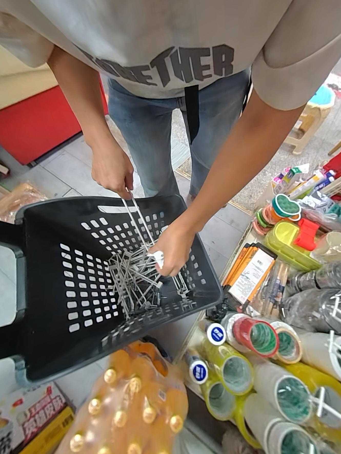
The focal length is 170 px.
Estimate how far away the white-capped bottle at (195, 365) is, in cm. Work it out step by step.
Edge pixels: (191, 349), (202, 384)
Real size: about 13.1 cm
Apparent size = sqrt((202 - 191)^2 + (384 - 349)^2) = 37 px
Distance = focal length * real size / apparent size = 170 * 13.1 / 37 = 60.2 cm
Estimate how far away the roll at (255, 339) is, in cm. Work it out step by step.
Edge pixels: (233, 323), (278, 347)
Real size: about 16.5 cm
Apparent size = sqrt((278 - 233)^2 + (347 - 323)^2) = 51 px
Distance = focal length * real size / apparent size = 170 * 16.5 / 51 = 55.0 cm
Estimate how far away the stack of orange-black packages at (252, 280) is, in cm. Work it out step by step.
Edge pixels: (264, 246), (228, 305)
Real size: about 31.8 cm
Apparent size = sqrt((264 - 228)^2 + (305 - 246)^2) = 69 px
Distance = focal length * real size / apparent size = 170 * 31.8 / 69 = 78.3 cm
